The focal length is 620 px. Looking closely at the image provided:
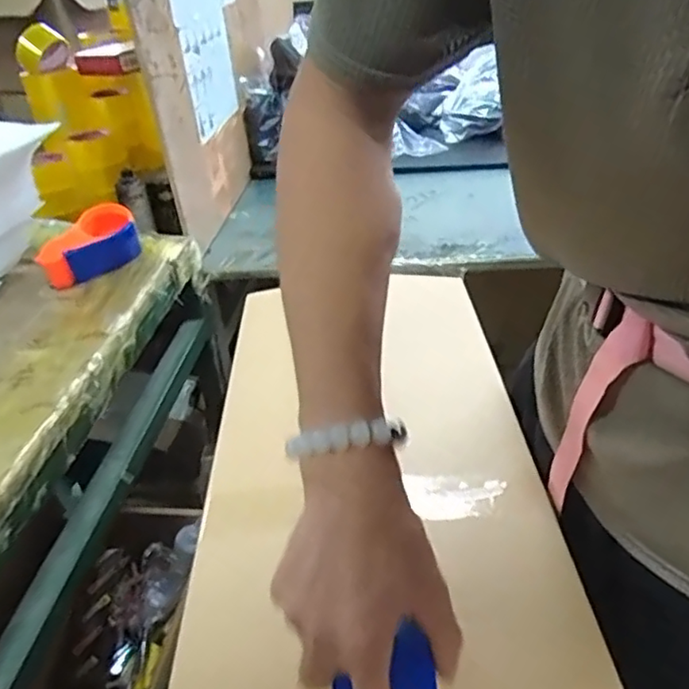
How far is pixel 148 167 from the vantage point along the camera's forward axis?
120.2cm

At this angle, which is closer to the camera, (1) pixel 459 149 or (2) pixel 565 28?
(2) pixel 565 28

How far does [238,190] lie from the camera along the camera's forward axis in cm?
140.5

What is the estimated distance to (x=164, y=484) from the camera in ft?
4.716

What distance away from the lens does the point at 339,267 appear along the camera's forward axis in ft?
1.230

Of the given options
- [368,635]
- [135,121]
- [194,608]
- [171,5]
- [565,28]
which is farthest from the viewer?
[135,121]

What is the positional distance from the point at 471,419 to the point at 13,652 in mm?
566

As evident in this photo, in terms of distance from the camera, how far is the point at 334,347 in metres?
0.353

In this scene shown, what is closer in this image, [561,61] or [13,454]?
[561,61]

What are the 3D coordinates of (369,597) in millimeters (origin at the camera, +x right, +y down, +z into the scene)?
(13, 129, 315)

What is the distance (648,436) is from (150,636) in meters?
1.186

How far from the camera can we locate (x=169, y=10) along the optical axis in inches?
40.93

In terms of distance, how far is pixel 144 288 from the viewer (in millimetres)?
910

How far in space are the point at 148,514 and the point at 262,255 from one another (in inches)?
24.34

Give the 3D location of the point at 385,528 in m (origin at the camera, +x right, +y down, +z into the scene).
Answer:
(0.022, 0.097, 0.324)

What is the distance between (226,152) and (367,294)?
1063 millimetres

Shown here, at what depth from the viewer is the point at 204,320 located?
1.128 meters

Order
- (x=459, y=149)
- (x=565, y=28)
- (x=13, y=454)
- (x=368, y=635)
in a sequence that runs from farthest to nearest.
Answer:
(x=459, y=149) → (x=13, y=454) → (x=368, y=635) → (x=565, y=28)

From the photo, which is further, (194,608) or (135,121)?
(135,121)

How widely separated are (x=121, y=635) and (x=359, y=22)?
1.305m

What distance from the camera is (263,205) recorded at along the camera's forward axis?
1.357 meters

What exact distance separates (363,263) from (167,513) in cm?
112.9

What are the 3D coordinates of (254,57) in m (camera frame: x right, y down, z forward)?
(-0.228, -0.727, 1.559)
